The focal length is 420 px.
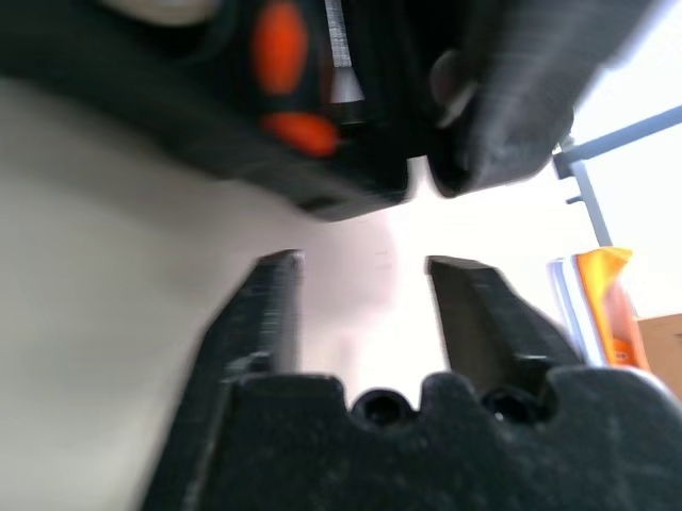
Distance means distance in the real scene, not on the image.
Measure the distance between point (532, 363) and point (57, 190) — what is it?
9.6 centimetres

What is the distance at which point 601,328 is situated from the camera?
0.39 metres

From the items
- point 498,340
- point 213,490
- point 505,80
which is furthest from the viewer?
point 505,80

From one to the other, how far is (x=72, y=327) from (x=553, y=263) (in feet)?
1.37

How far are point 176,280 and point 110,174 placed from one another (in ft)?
0.09

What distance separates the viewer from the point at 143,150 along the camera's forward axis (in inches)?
4.17

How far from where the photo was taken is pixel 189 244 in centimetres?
10.3

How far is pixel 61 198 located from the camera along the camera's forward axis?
3.39 inches

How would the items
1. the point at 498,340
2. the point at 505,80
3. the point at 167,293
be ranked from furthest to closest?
1. the point at 505,80
2. the point at 167,293
3. the point at 498,340

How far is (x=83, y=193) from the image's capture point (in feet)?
0.29

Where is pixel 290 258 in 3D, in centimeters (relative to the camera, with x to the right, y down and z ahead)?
(-1.1, 0.1, 10.4)

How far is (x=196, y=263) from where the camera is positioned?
0.10 meters

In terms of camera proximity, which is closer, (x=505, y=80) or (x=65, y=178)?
(x=65, y=178)

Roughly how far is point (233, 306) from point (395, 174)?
3.41 inches

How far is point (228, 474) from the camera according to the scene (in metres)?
0.05

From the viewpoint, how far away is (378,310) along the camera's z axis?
0.525 ft

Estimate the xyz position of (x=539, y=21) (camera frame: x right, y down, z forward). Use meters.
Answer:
(0.053, -0.059, 0.106)

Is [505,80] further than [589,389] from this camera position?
Yes

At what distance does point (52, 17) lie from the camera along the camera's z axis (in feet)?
0.27

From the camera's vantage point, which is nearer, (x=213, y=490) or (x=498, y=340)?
(x=213, y=490)

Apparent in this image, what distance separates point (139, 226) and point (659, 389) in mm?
102

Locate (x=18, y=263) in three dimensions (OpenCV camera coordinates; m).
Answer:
(-0.059, 0.002, 0.078)

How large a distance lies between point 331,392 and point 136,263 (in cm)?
5.6
